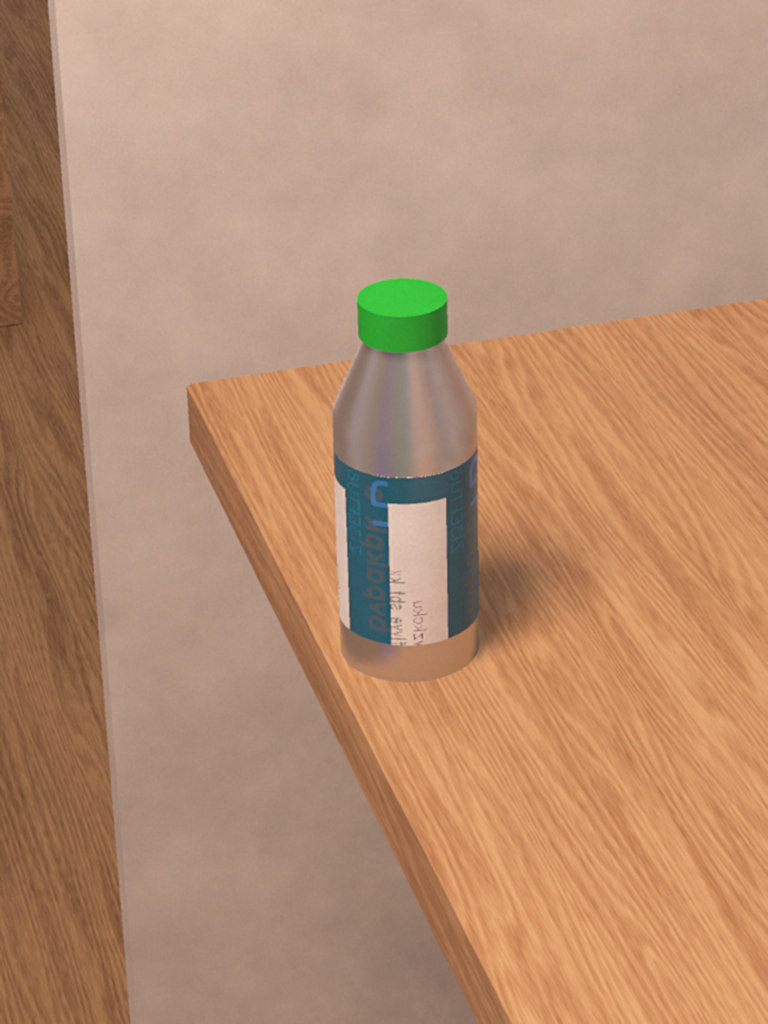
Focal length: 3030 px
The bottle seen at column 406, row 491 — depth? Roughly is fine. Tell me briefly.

Around 1.01 m.

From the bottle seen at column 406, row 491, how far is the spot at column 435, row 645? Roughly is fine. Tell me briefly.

Roughly 0.06 m in a straight line.

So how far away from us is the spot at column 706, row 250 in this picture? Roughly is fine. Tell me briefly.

1.53 m from the camera.

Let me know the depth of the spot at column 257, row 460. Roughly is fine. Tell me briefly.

The depth is 1.19 m.

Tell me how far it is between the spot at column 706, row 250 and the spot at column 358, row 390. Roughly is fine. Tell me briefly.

Around 0.56 m, point to point.

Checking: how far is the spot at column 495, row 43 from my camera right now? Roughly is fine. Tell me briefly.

The spot at column 495, row 43 sits about 1.44 m away.

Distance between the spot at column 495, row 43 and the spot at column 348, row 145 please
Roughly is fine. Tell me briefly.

Roughly 0.08 m in a straight line.

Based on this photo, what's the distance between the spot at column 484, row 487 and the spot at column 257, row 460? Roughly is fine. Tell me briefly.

That's roughly 0.09 m.

